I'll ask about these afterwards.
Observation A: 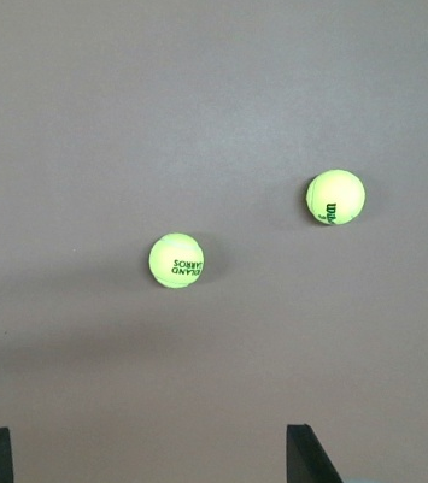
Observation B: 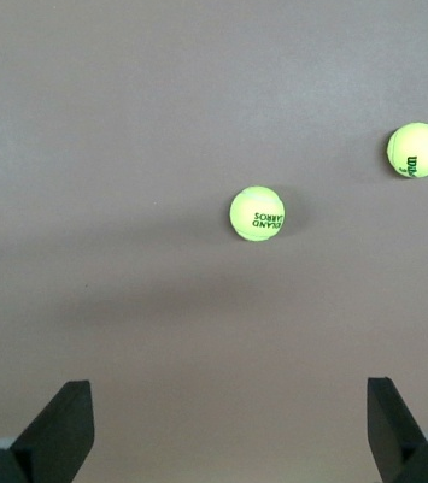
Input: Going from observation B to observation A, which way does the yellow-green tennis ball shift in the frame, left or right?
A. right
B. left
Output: B.
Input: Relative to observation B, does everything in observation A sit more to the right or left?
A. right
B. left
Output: B.
